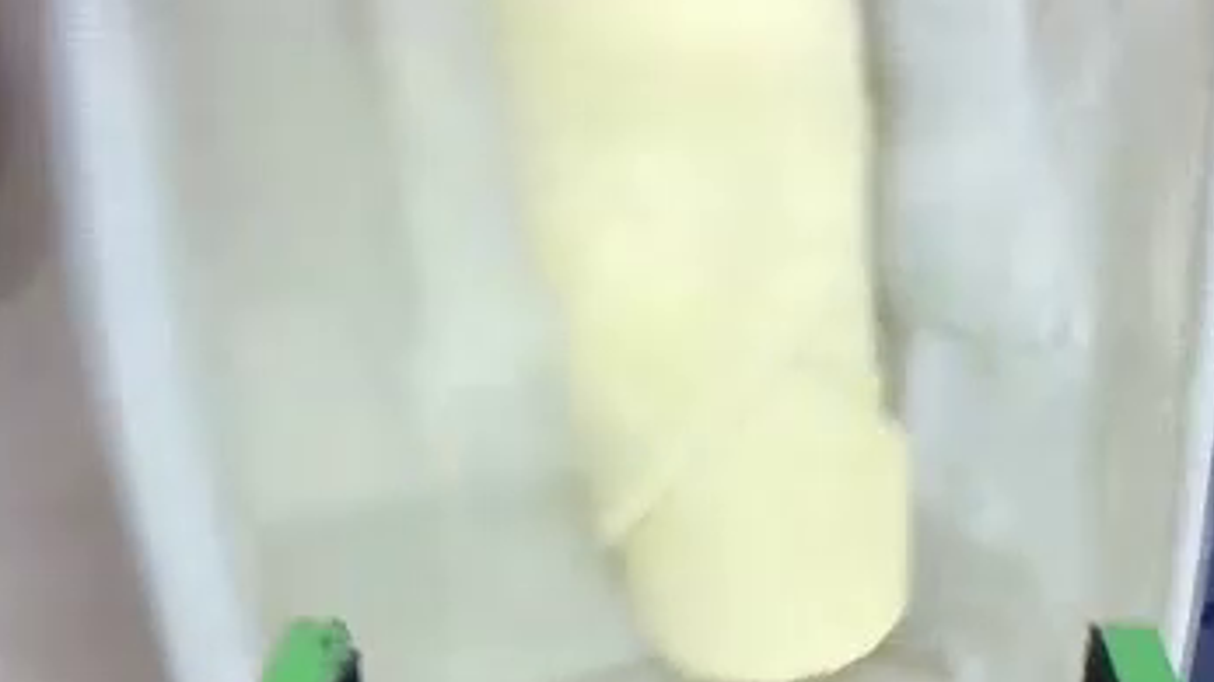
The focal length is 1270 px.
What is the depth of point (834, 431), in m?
0.305
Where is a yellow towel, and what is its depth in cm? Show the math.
Location: (708, 222)
Edges: (538, 249), (871, 208)
Span in the image = √((871 - 538)² + (249 - 208)²) = 336 px
True span ≈ 7.7 cm
Depth = focal length · true span / span in the image = 1270 · 7.7 / 336 = 29.1 cm
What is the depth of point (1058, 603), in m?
0.333
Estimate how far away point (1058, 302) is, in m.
0.327
